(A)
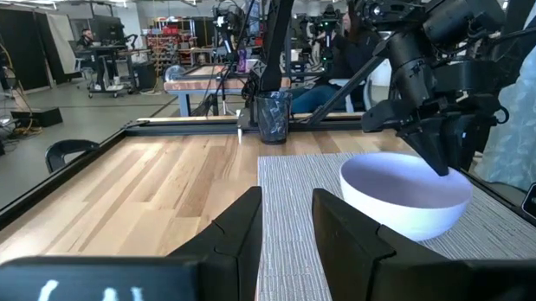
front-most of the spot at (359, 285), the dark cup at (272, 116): The spot at (359, 285).
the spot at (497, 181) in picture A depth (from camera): 94.5 inches.
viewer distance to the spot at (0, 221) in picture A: 15.7 inches.
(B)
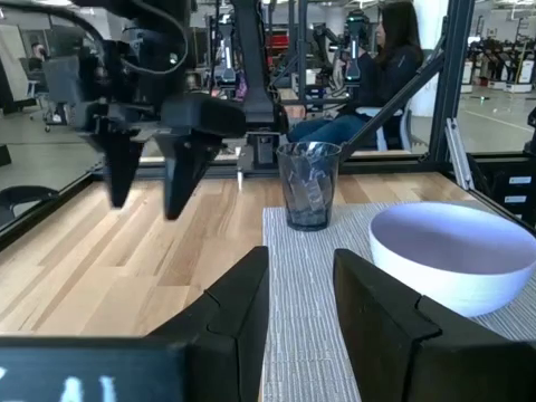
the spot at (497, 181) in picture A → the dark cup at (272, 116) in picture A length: 103.7 inches.
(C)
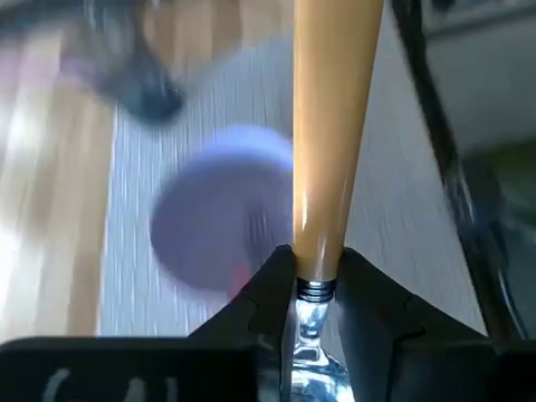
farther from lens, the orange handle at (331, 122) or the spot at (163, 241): The spot at (163, 241).
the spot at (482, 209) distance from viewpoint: 11.9 inches.
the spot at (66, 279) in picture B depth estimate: 17.4 inches.
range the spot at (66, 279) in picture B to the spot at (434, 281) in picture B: 16.3 inches.
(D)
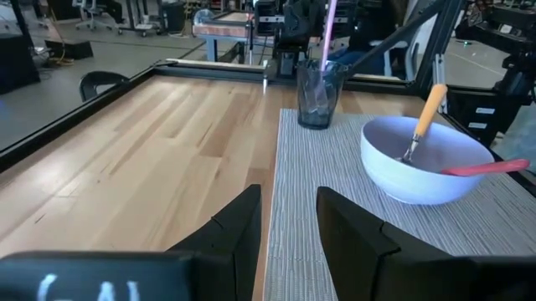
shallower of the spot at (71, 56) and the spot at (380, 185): The spot at (380, 185).
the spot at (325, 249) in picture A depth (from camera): 3.5 inches.
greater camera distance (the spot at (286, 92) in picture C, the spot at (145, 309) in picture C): The spot at (286, 92) in picture C.
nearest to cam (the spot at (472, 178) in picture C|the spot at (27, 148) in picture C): The spot at (472, 178) in picture C.
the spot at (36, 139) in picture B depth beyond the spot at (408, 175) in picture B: 142.3 inches.
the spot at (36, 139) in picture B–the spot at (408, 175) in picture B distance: 190.4 inches.
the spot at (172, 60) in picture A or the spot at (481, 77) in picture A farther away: The spot at (172, 60) in picture A.
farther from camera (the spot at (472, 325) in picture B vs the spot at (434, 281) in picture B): The spot at (434, 281) in picture B.
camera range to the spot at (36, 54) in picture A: 158.0 inches.
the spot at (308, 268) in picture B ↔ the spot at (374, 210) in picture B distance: 8.9 inches.
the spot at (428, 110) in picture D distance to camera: 16.1 inches.
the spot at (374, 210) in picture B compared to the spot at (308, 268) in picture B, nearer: The spot at (308, 268) in picture B.
